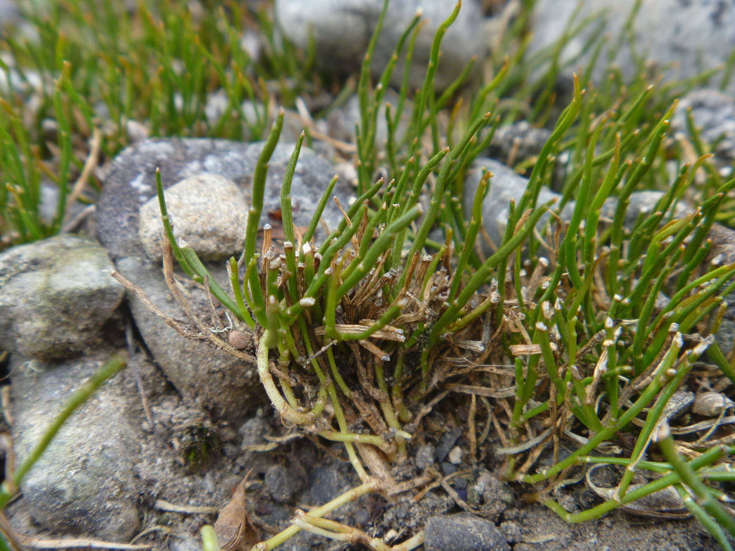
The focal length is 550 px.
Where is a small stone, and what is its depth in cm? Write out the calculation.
Pixel: (197, 217)
Edges: (138, 225), (247, 211)
Size in the image = √((247 − 138)² + (225 − 211)²) = 110 px
Real size ≈ 1.4 cm
Distance from the camera = focal length × real size / size in the image = 550 × 1.4 / 110 = 7.0 cm
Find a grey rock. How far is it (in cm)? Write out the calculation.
Pixel: (132, 260)
Edges: (187, 399), (207, 141)
Size in the image = √((207 − 187)² + (399 − 141)²) = 259 px
Real size ≈ 3.7 cm
Distance from the camera = focal length × real size / size in the image = 550 × 3.7 / 259 = 7.9 cm
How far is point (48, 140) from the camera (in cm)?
9.9
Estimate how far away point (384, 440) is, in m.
0.064
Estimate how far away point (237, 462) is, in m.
0.068
